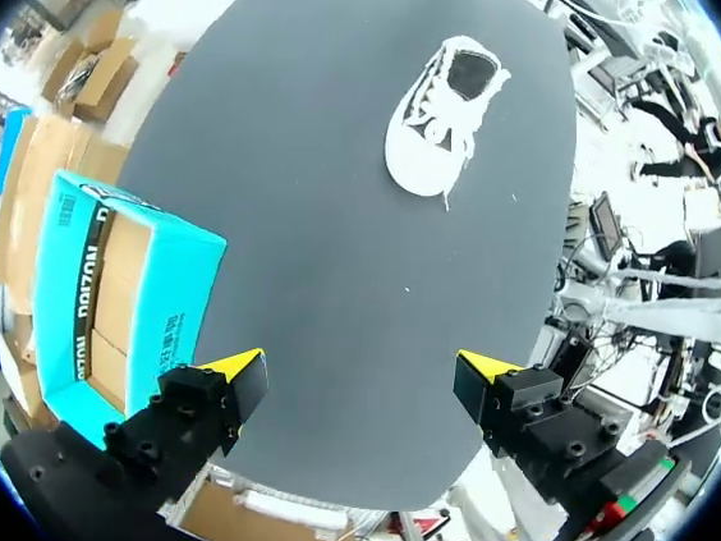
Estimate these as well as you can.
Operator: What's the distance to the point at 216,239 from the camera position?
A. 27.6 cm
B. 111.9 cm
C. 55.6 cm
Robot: A
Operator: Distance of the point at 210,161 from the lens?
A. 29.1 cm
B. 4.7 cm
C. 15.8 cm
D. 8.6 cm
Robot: A
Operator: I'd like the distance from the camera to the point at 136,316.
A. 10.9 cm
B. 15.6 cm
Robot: B
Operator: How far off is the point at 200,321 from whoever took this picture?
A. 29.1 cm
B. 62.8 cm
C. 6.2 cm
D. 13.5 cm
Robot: A
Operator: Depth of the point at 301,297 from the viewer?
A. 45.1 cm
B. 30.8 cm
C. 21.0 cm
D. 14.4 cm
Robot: B
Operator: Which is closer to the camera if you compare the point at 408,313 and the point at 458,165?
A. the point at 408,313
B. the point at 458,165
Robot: B
